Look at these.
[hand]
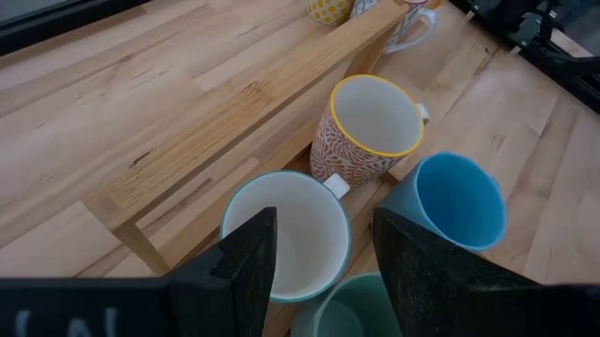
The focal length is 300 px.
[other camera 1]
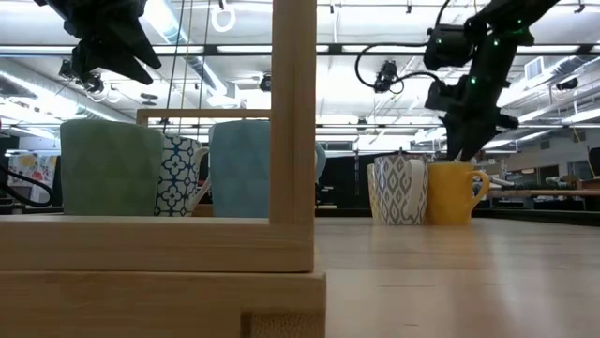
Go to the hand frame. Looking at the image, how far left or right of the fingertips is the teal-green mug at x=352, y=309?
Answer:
right: 3.5 cm
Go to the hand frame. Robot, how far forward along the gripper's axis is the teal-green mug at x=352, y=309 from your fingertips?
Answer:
about 12.1 cm
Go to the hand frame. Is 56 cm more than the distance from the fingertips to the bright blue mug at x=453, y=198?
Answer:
yes
